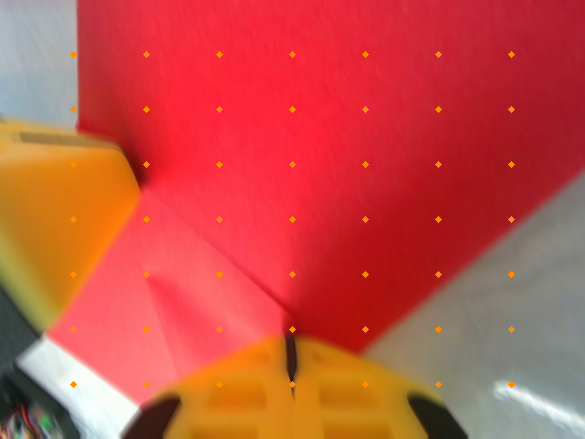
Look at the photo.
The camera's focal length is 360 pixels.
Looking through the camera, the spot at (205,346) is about 11.5 cm away.
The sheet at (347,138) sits 5.9 cm from the camera.
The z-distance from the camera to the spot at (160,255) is 10.5 cm.
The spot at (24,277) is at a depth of 6.5 cm.
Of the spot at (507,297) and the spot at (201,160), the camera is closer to the spot at (507,297).
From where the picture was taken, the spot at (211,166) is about 7.8 cm away.
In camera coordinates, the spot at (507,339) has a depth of 6.1 cm.
